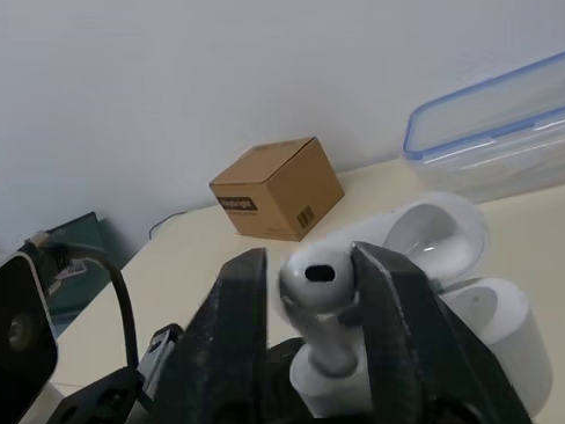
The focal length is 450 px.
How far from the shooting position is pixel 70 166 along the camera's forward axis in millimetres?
931

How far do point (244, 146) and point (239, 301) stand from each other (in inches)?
26.30

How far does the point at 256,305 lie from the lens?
7.2 centimetres

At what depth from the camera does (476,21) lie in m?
0.494

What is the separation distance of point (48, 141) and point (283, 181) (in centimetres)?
61.4

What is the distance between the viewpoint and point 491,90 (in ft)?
1.641

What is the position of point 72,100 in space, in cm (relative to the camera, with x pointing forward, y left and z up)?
(81.9, 38.8, 20.6)

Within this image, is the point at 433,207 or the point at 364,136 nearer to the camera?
the point at 433,207

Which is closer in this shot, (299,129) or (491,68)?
(491,68)

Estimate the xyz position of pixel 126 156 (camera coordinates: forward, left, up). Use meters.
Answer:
(0.849, 0.297, 0.104)

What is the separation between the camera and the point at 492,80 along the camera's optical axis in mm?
515

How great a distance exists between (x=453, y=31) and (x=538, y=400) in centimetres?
50.3

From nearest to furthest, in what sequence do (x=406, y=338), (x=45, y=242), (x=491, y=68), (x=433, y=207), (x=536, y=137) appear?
1. (x=406, y=338)
2. (x=433, y=207)
3. (x=45, y=242)
4. (x=536, y=137)
5. (x=491, y=68)

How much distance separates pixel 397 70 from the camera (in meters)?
0.561

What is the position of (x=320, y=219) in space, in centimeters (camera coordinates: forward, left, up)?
(58.4, -4.8, -1.0)

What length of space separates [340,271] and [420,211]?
2.3 cm

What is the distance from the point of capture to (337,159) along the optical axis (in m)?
0.672

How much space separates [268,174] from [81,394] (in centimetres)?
43.5

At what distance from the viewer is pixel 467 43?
0.511 m

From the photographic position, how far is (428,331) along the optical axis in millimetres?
67

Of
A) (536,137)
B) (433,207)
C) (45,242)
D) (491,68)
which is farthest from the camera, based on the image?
(491,68)

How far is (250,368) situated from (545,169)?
16.76 inches

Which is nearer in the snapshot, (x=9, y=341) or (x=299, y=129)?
(x=9, y=341)
